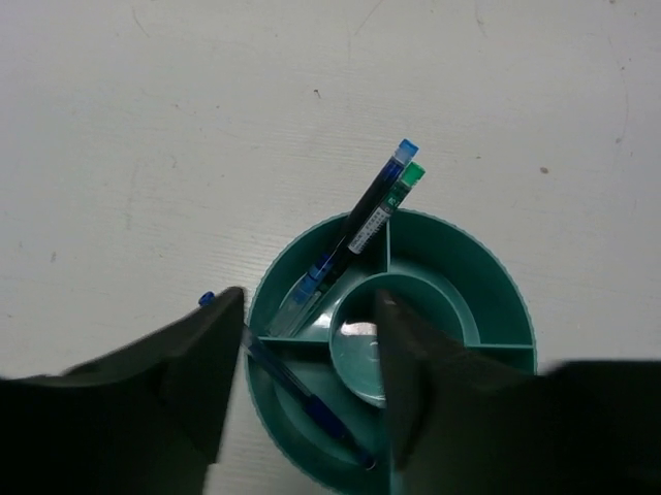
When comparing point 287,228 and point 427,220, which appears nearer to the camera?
point 427,220

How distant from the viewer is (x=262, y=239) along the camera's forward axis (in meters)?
0.323

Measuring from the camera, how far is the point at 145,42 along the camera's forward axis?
382 mm

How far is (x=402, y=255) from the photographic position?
0.291 m

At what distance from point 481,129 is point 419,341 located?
311mm

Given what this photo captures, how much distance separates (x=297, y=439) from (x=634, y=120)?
386 millimetres

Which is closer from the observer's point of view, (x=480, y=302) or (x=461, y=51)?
(x=480, y=302)

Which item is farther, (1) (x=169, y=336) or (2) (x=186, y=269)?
(2) (x=186, y=269)

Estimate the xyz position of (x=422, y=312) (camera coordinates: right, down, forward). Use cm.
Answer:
(5.2, 3.2, 21.0)

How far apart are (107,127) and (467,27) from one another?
34.6cm

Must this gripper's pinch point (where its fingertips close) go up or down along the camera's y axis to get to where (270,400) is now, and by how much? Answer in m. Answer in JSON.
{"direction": "down", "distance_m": 0.063}

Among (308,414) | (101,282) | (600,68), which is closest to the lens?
(308,414)

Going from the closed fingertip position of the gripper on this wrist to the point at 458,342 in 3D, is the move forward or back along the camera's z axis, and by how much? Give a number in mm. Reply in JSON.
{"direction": "back", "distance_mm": 56}

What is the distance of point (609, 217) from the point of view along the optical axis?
12.87 inches

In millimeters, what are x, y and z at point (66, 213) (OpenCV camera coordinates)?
(-211, -31, 331)

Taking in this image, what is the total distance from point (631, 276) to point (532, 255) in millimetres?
77

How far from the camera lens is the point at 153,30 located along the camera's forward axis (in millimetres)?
386

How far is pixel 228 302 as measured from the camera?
129 mm

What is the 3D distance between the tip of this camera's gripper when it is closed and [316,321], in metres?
0.110

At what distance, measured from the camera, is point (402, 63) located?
37.2 centimetres

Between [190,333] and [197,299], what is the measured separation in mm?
221

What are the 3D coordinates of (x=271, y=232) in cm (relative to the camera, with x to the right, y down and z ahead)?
(-4.1, -1.5, 32.5)

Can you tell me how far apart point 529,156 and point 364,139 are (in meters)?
0.142

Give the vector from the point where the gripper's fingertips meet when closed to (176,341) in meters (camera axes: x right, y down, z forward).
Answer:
(-0.028, 0.004, -0.057)

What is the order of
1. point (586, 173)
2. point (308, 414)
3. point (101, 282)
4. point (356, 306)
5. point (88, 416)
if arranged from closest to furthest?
point (88, 416)
point (356, 306)
point (308, 414)
point (101, 282)
point (586, 173)

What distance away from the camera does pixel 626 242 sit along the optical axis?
0.320 meters

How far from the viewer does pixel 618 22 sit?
1.261 feet
